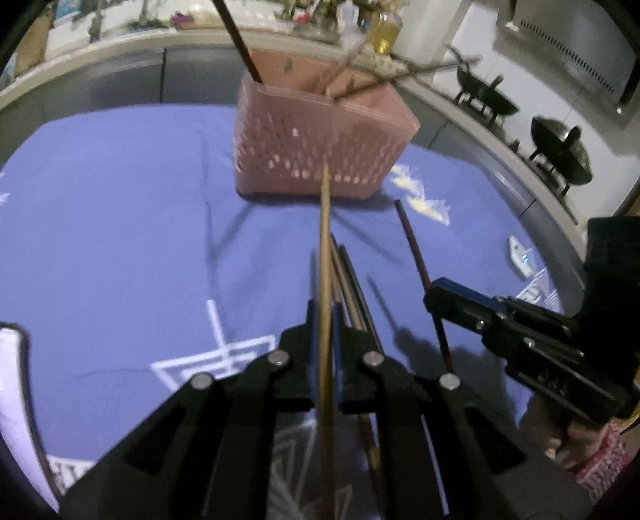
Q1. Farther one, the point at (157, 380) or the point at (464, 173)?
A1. The point at (464, 173) is deeper.

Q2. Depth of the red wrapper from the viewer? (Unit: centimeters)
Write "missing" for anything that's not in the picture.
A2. missing

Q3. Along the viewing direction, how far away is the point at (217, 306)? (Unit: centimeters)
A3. 14.9 centimetres from the camera.

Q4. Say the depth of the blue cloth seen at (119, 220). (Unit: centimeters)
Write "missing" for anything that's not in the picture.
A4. It's 15.1 centimetres away.

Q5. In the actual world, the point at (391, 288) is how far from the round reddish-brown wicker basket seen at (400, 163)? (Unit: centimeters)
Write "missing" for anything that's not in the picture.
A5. missing

